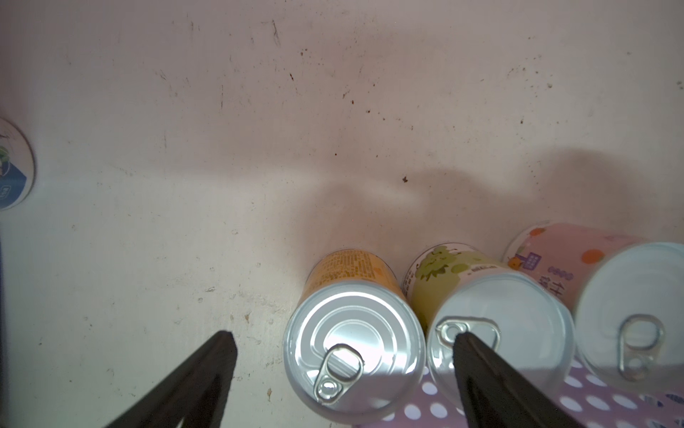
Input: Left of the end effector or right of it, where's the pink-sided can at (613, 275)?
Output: Right
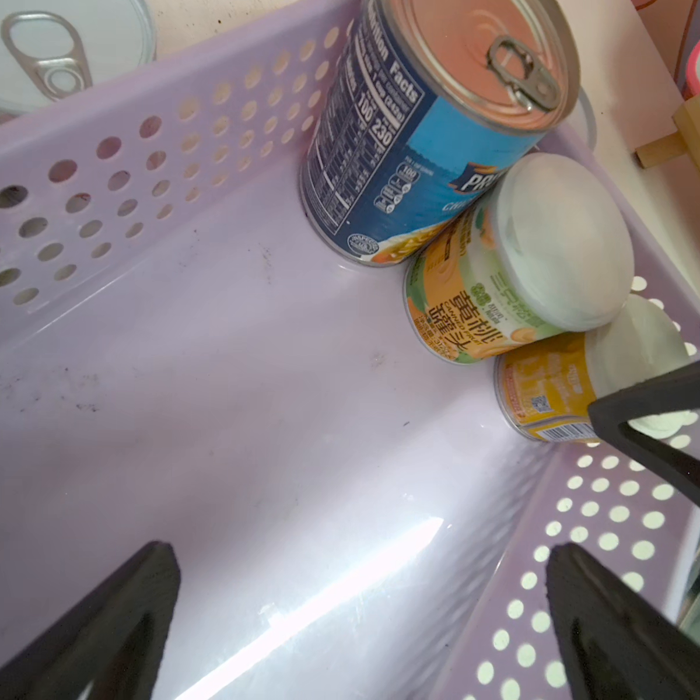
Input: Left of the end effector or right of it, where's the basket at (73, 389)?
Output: Left
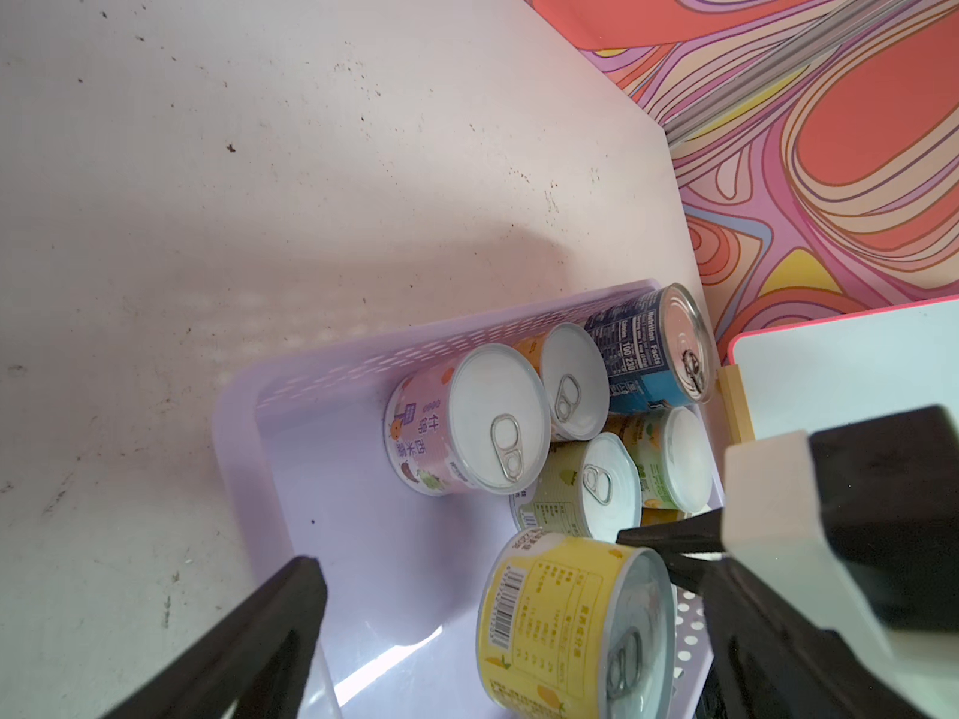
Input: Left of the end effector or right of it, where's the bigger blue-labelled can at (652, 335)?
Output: Right
